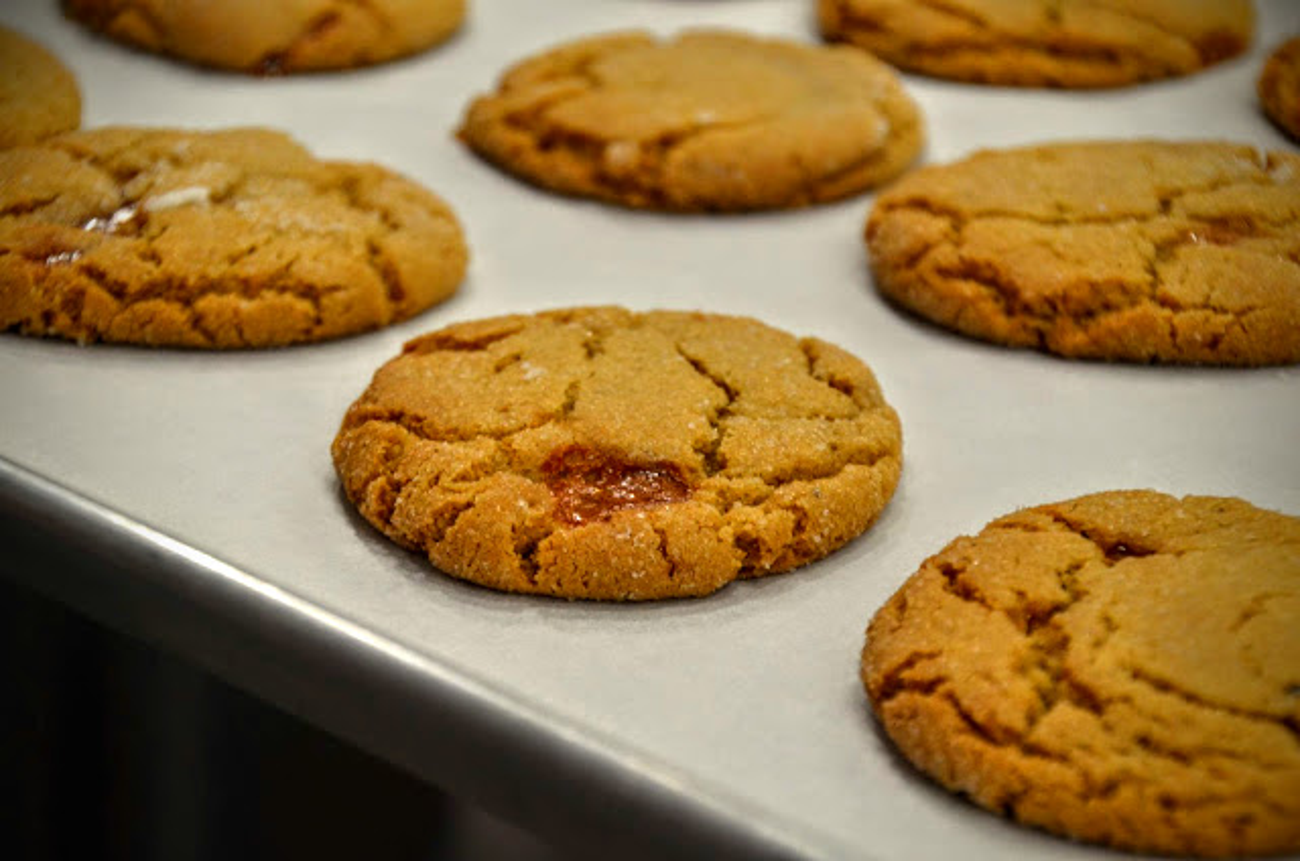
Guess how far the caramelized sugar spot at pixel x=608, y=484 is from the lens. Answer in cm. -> 29.6cm
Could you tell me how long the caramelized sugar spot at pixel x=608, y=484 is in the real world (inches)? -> 0.8in
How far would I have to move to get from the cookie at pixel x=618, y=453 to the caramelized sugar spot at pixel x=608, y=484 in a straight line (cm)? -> 0.5cm
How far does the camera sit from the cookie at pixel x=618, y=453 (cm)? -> 29.8cm
